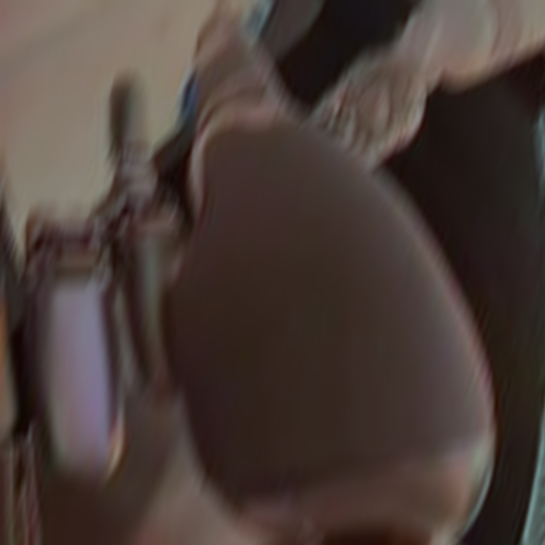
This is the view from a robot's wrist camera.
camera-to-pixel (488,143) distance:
1.802 m
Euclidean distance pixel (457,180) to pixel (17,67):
1.769 m
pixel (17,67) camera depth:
0.127 m
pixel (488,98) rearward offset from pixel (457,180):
0.396 m
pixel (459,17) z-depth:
0.319 m
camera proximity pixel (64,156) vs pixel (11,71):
pixel (11,71)
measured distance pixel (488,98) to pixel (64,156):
2.454 m
